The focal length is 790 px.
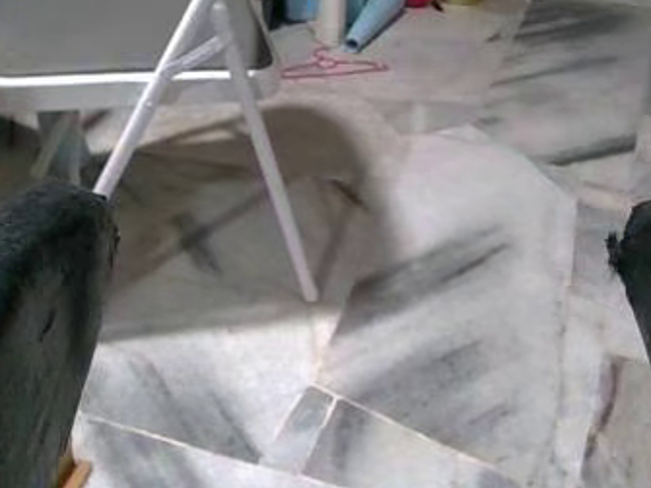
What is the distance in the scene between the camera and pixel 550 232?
135.1 cm

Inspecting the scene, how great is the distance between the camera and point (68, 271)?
8.3cm

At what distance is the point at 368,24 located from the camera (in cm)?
185.3

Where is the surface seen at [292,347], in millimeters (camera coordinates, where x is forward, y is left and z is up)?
(1143, 50, -146)

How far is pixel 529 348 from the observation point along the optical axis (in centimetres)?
115.6

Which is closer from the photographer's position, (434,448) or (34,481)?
(34,481)

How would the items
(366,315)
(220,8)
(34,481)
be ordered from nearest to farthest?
(34,481), (220,8), (366,315)

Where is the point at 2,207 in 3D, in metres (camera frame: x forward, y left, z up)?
(0.080, 0.034, 0.004)

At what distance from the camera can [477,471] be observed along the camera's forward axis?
100.8 centimetres

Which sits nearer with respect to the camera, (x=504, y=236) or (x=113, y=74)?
(x=113, y=74)

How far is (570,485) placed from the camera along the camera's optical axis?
1.00m

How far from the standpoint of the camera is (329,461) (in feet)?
3.31

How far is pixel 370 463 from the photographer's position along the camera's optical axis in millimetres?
1009

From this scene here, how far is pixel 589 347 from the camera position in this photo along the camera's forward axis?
116.3 cm

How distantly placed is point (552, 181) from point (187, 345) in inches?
29.34

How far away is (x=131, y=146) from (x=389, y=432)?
19.42 inches

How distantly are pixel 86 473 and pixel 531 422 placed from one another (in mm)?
572

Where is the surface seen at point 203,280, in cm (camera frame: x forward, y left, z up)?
(123.7, 19.4, -5.7)

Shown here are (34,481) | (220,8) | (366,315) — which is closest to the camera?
(34,481)

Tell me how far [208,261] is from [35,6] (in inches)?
18.55

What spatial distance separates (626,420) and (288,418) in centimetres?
44.7

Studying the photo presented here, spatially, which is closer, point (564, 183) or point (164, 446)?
point (164, 446)

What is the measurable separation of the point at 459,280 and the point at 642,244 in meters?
1.17
